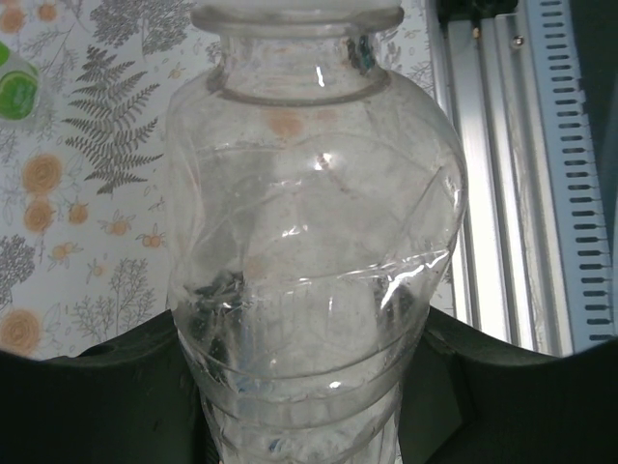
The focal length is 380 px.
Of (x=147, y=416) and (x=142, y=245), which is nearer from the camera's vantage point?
(x=147, y=416)

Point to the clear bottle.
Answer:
[314, 242]

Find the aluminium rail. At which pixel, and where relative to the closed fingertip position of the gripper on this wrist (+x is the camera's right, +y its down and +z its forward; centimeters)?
(492, 174), offset (16.1, -6.9, 17.6)

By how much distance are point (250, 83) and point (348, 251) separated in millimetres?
177

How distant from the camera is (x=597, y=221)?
1.022ft

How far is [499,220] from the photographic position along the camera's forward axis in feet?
1.044

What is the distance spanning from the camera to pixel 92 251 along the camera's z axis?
13.43 inches

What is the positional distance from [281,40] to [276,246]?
0.612 ft

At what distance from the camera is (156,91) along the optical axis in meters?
0.363

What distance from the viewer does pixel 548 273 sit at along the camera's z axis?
1.011 feet

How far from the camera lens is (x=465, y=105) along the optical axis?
1.107 ft

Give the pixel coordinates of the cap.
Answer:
(294,14)

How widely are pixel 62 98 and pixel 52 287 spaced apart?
18.6 centimetres

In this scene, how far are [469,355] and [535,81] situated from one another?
14.05 inches

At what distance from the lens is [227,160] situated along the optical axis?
1.066ft

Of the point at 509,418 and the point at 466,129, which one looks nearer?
the point at 509,418

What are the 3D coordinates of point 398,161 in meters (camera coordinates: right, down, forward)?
(0.079, -0.060, 0.323)

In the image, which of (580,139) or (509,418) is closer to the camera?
(509,418)

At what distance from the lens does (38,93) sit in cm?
34.9

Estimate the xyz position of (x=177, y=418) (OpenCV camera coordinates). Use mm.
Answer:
(-28, 40, 81)
